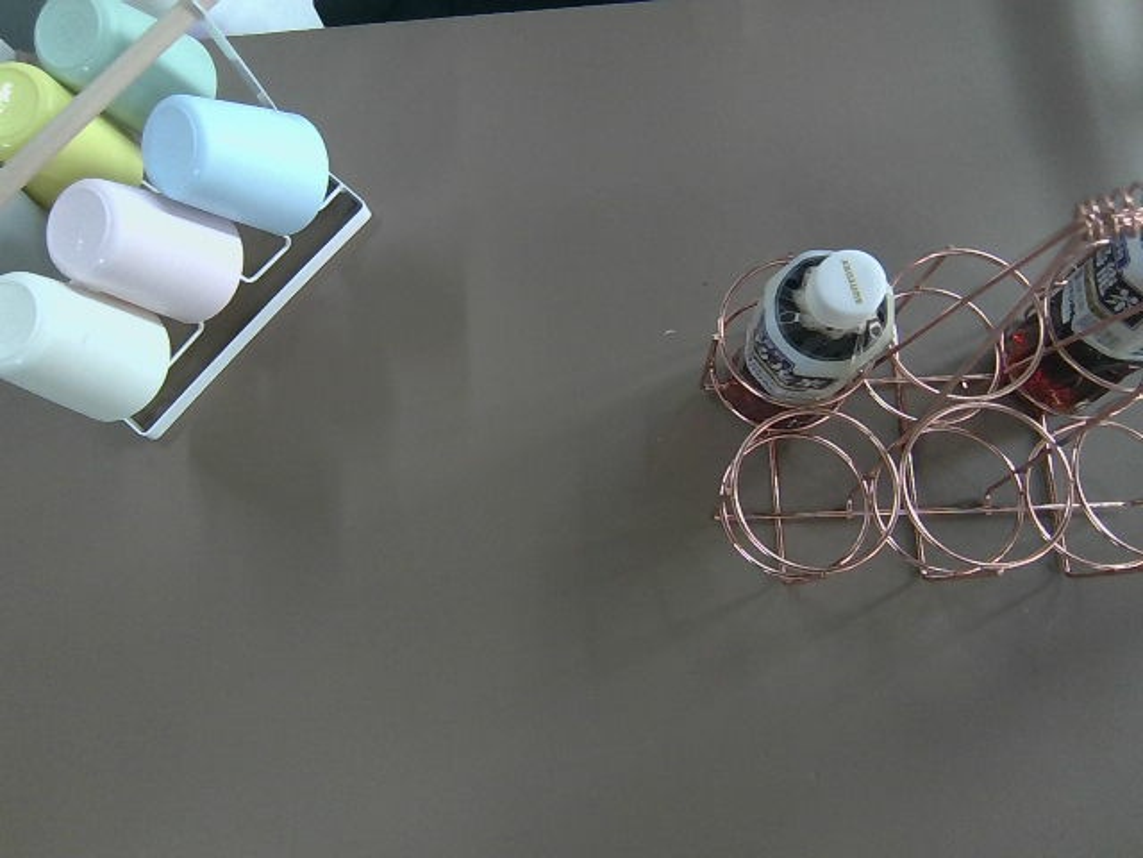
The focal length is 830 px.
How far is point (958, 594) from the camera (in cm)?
52.4
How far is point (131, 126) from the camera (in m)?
0.521
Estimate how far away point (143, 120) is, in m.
0.518
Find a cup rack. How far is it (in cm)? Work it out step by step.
Position in the image: (958, 478)
Endpoints: (921, 258), (930, 580)
Size in pixels = √((930 - 921)² + (580 - 258)²) = 322 px
Real size ≈ 22.0 cm
Distance from the camera = focal length × real size / size in pixels = 830 × 22.0 / 322 = 56.7 cm
